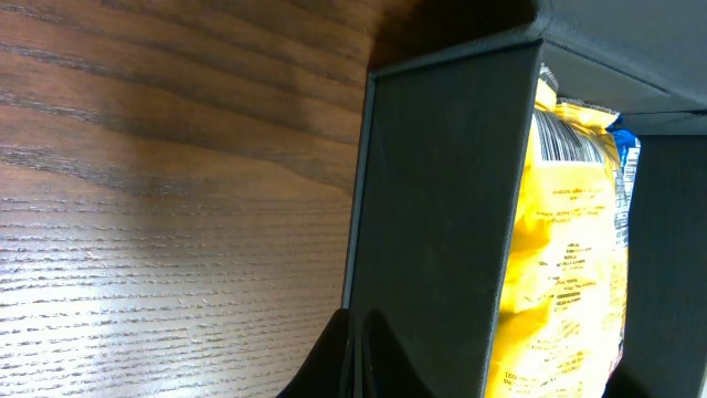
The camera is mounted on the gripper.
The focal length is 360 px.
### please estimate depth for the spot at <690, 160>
~204mm.

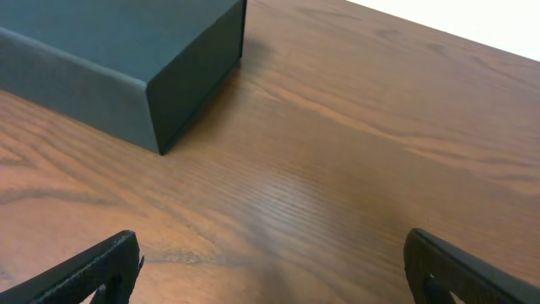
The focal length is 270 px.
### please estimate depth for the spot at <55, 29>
~205mm.

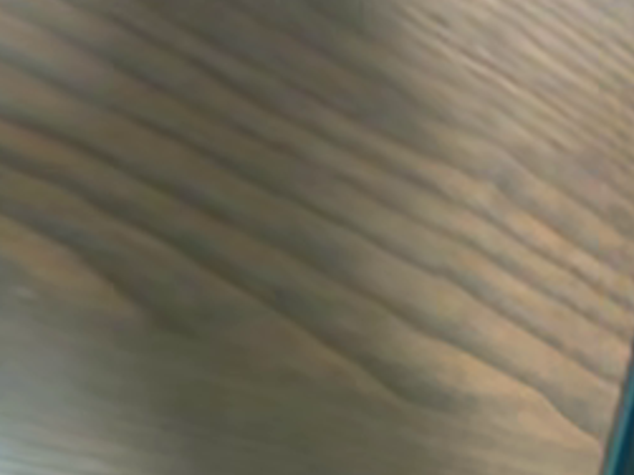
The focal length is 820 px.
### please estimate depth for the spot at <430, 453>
~241mm.

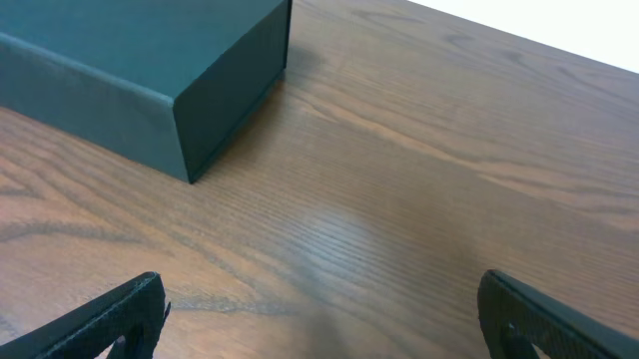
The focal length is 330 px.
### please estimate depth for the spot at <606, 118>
~403mm.

